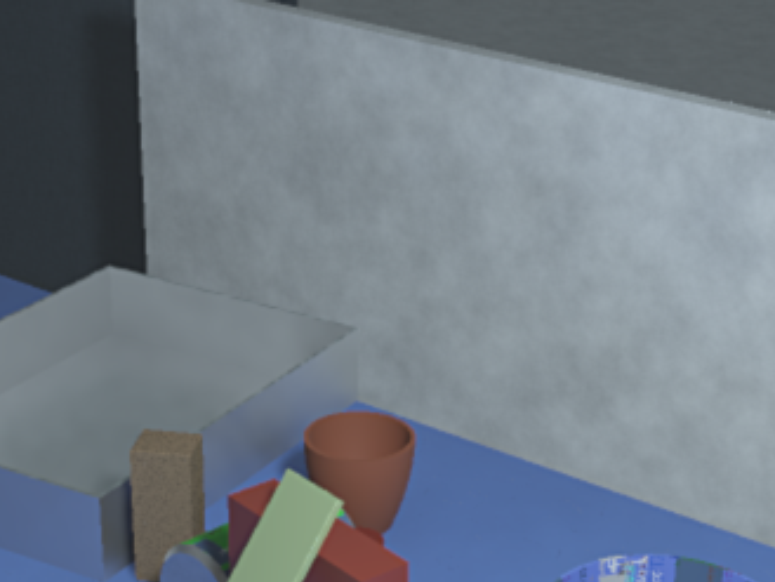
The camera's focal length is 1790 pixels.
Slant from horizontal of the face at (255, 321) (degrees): 90°
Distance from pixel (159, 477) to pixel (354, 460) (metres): 0.13 m
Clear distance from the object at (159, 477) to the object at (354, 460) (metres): 0.08 m
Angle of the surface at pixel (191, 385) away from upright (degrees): 90°
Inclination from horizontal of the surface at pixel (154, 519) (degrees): 90°
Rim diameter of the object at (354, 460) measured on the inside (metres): 0.07 m
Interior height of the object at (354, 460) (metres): 0.06 m
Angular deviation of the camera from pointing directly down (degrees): 68°
